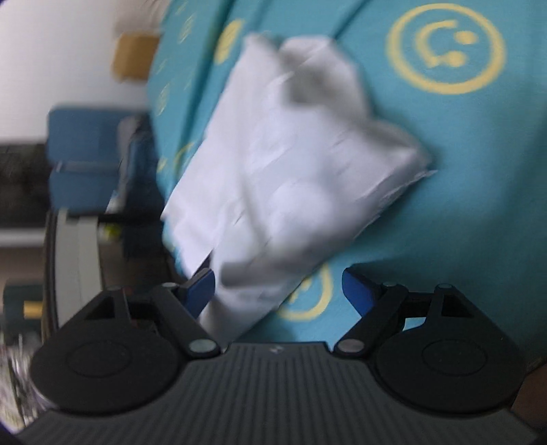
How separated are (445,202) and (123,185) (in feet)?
3.94

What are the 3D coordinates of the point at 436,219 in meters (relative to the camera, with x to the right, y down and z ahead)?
(0.084, 0.004, 0.117)

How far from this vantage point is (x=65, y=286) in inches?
20.32

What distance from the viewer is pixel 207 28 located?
1.213ft

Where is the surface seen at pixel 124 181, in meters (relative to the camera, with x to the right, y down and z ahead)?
(-0.680, -0.138, 0.979)

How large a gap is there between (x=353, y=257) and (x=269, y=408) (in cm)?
13.2

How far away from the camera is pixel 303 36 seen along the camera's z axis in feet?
0.61

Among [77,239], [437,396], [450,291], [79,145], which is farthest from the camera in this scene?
[79,145]

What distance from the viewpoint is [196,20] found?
16.71 inches

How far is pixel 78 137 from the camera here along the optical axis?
1011 mm

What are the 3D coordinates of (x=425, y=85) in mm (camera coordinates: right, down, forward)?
(85, -74, 115)

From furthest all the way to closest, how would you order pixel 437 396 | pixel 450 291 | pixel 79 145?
pixel 79 145 → pixel 450 291 → pixel 437 396

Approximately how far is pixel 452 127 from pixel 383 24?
0.09 metres

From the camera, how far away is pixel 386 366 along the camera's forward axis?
0.05 metres

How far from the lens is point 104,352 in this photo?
44 millimetres

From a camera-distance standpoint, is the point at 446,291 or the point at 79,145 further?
the point at 79,145

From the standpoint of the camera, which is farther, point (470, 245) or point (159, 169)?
point (159, 169)

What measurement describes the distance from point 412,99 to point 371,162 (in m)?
0.06

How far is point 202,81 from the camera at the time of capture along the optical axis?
33.6cm

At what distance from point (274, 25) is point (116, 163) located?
1379 mm

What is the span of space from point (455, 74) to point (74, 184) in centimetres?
171.2

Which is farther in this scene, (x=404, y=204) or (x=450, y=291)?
(x=404, y=204)

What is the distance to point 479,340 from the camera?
0.05 meters
